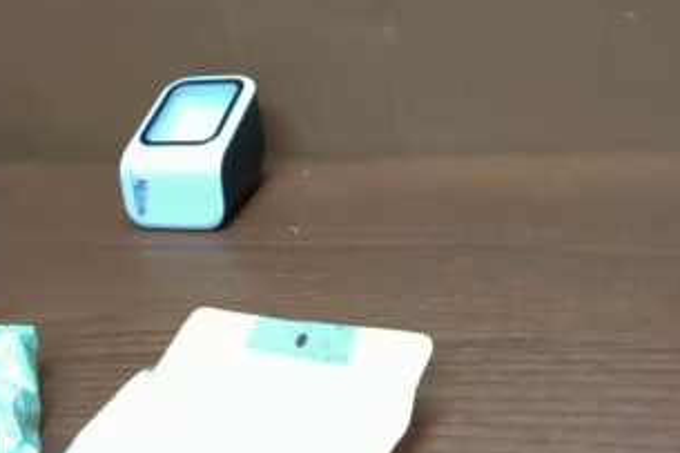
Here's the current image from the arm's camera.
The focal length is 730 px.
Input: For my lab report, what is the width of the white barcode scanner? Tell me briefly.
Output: 11.3 cm
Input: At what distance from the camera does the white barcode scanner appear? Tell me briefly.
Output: The white barcode scanner sits about 54.7 cm away.
